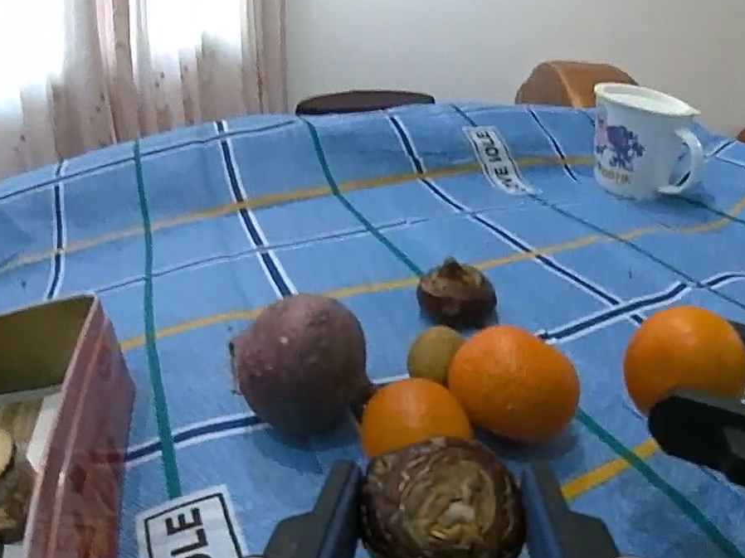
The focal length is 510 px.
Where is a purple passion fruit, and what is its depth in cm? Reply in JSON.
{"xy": [300, 365], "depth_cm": 16.2}
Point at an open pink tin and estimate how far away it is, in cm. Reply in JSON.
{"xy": [75, 443], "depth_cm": 12.5}
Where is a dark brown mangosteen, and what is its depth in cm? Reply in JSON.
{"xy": [441, 528], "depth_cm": 9.9}
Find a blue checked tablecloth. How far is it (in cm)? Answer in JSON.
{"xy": [622, 245], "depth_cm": 33.7}
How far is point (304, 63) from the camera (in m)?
2.24
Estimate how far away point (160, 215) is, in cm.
34.7
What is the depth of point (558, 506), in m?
0.10
